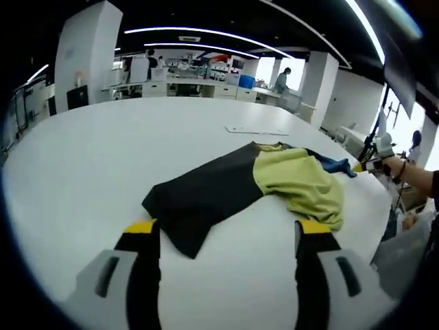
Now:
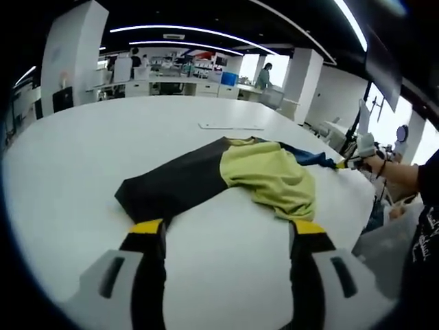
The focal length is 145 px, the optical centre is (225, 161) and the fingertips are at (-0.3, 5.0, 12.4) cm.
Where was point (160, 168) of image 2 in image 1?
[192, 173]
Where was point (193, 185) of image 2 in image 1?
[229, 192]
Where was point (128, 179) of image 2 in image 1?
[157, 185]
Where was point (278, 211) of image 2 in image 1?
[313, 220]
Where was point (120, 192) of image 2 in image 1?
[148, 199]
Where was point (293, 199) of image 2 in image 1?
[326, 208]
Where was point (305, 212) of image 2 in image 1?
[335, 220]
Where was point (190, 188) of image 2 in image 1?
[226, 196]
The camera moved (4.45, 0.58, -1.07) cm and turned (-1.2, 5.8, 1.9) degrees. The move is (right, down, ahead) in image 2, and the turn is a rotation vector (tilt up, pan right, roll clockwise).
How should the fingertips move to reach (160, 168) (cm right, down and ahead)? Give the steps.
Match in image 1: (192, 173)
Lens distortion: too large to triangulate
Estimated depth ≈ 29.5 cm
Right of the camera ≈ -14.2 cm
Down from the camera ≈ 1.7 cm
From the fingertips = (right, down, depth) − fingertips = (-14.2, 1.7, 29.5) − (-0.3, 5.0, 12.4) = (-13.9, -3.3, 17.1) cm
Would closing now pinch that exact spot? no
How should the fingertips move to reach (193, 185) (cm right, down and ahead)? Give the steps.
Match in image 1: (229, 192)
Lens distortion: too large to triangulate
Estimated depth ≈ 27.6 cm
Right of the camera ≈ -6.4 cm
Down from the camera ≈ 4.7 cm
From the fingertips = (right, down, depth) − fingertips = (-6.4, 4.7, 27.6) − (-0.3, 5.0, 12.4) = (-6.1, -0.3, 15.2) cm
Would closing now pinch that exact spot? no
